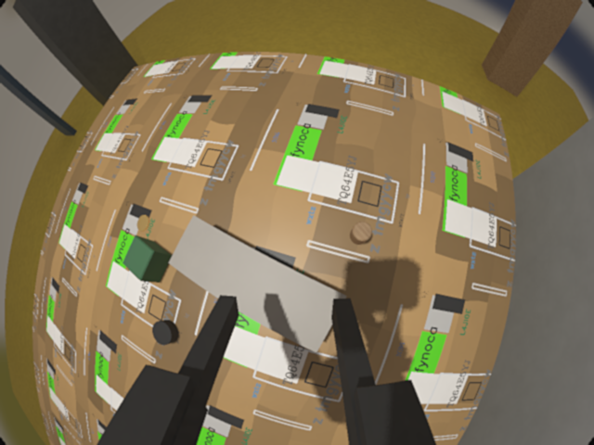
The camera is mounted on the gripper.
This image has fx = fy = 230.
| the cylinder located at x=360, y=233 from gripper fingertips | 4.7 in. |
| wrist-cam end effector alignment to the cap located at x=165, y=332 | Left 5.6 in / down 3.8 in. |
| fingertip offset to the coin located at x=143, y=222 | Left 8.1 in / up 0.3 in / forward 5.5 in. |
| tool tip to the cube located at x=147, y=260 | 7.0 in. |
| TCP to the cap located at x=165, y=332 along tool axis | 2.2 in. |
